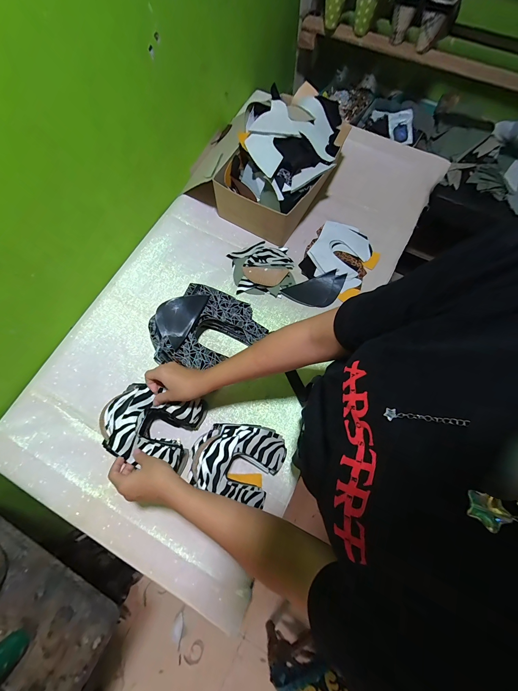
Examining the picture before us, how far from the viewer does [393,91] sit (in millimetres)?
976

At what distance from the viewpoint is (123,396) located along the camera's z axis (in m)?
0.493

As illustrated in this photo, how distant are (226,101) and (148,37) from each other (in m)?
0.281

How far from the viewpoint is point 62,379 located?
0.590m

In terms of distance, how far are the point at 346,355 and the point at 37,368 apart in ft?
2.130

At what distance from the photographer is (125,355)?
0.610m

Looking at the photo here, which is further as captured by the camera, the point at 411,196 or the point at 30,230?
the point at 411,196

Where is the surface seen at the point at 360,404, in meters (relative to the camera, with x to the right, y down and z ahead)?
(0.089, 0.052, 0.236)

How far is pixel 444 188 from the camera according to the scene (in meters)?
0.846

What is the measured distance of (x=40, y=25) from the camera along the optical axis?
0.370m

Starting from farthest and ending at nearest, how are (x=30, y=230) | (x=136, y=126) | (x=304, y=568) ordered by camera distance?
(x=136, y=126) > (x=30, y=230) > (x=304, y=568)

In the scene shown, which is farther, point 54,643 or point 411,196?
point 411,196

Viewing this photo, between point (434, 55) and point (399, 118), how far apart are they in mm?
179

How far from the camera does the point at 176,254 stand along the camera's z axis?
2.254ft

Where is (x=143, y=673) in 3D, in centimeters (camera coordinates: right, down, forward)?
(-44.4, 125.6, 101.4)

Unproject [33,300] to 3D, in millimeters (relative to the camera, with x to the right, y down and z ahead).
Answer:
(-435, -85, 514)

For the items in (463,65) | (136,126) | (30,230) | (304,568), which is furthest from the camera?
(463,65)

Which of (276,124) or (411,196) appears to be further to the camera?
(411,196)

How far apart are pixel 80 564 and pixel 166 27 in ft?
4.167

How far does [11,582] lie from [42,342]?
45.1 cm

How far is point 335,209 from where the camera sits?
0.720m

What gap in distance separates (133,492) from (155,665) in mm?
1188

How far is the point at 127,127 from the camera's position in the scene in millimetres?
549
